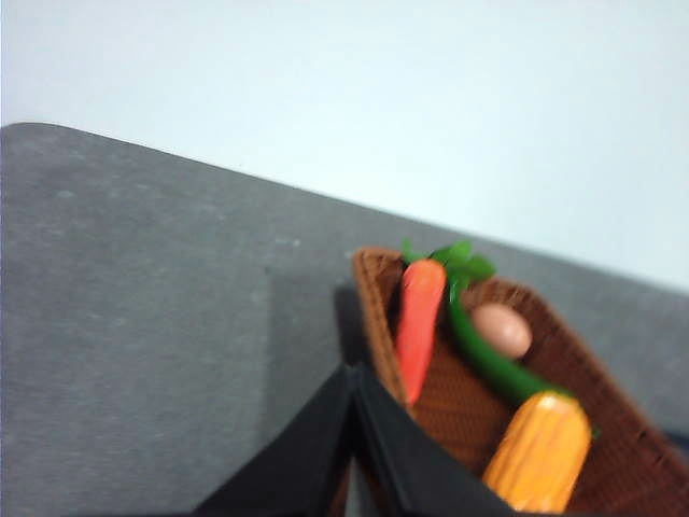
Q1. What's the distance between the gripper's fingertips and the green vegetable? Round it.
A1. ~31cm.

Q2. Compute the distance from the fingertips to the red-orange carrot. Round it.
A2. ~27cm.

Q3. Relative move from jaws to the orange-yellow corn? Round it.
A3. 11cm to the right / 13cm down / 12cm forward.

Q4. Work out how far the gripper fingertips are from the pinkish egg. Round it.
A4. ~34cm.

